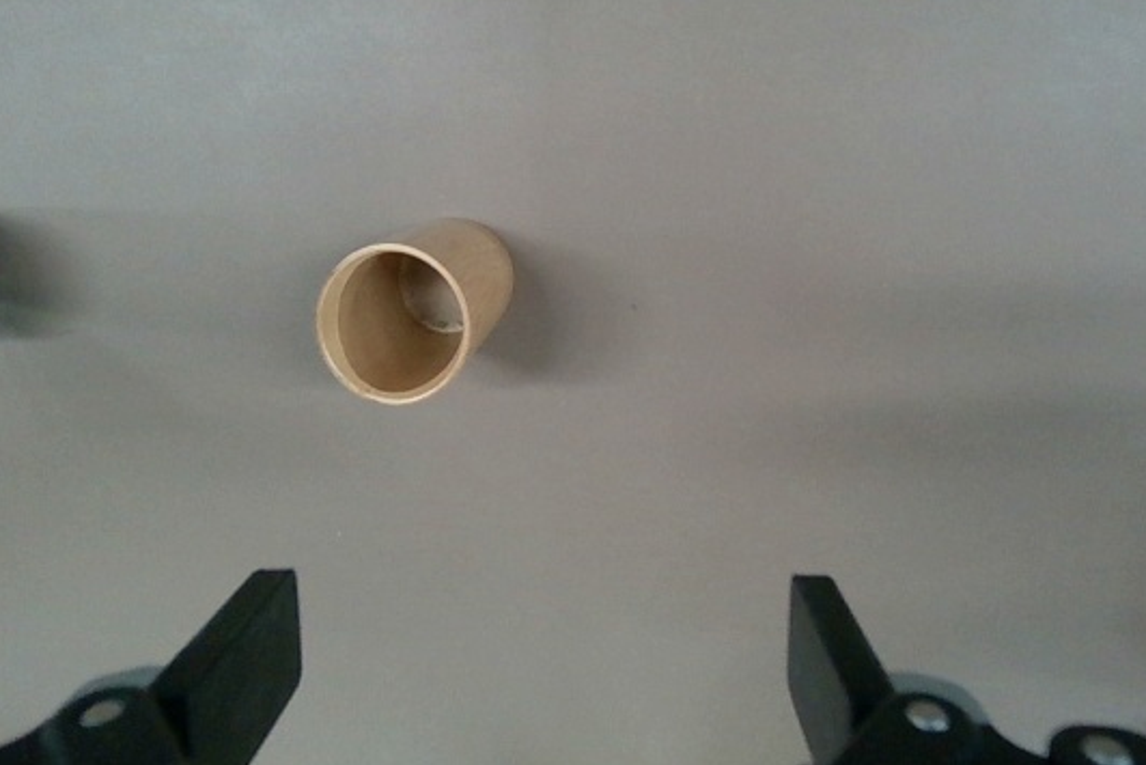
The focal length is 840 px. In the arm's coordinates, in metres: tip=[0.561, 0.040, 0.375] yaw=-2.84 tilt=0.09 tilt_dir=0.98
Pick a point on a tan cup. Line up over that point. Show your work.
Tan cup: at (410, 307)
Going straight down, the gripper lands at: (625, 284)
Offset right in the image ≈ -0.132 m
Offset up in the image ≈ -0.010 m
Image right, in the arm's axes = (cos(yaw), sin(yaw)) = (cos(-2.84), sin(-2.84)) = (-0.955, -0.297)
Image up, in the arm's axes = (-sin(yaw), cos(yaw)) = (0.297, -0.955)
Move = offset right × image right + offset up × image up = -0.132 × (-0.955, -0.297) + (-0.010) × (0.297, -0.955) = (0.123, 0.049) m
Goal = tip + move = (0.561, 0.040) + (0.123, 0.049) = (0.684, 0.089) m
Distance to move = √(0.123² + 0.049²) = 0.132 m
Already lined up (within 0.02 m)? 0.132 ≥ 0.02, so no
